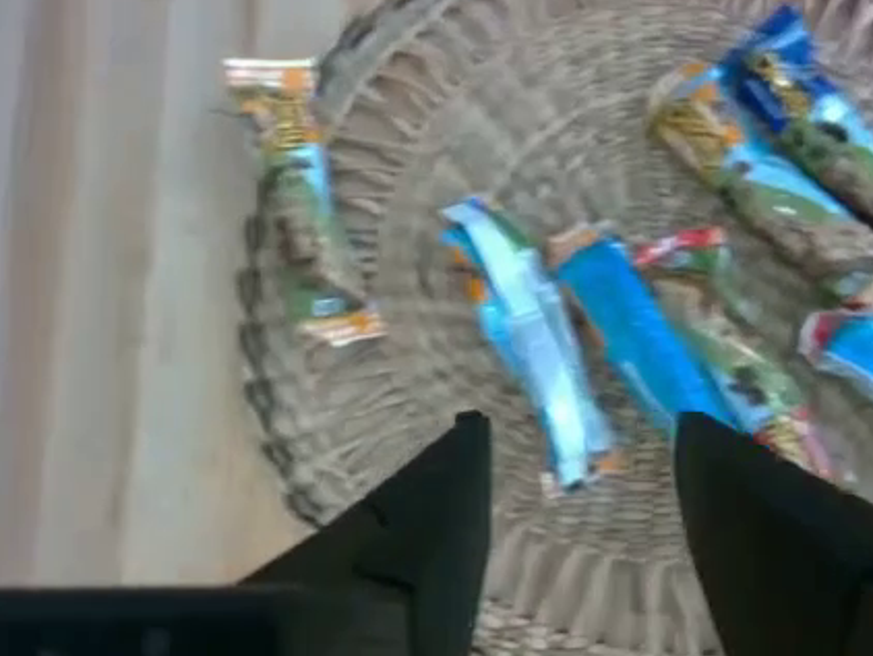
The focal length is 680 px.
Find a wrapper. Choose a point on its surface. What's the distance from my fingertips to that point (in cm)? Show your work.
Where the fingertips would meet: pixel (598, 446), depth ≈ 10.9 cm
Wrapper: pixel (327, 307), depth ≈ 28.1 cm
Ahead = object depth - fingertip depth = 28.1 - 10.9 = 17.2 cm
Right of the fingertips ≈ -9.6 cm
Down from the fingertips ≈ -2.9 cm
Total distance = sqrt(ahead^2 + right^2 + down^2) = sqrt(17.2^2 + (-9.6)^2 + (-2.9)^2) = 19.9 cm
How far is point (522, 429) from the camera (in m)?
0.286
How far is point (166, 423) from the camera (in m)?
0.302
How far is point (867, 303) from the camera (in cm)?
26.7
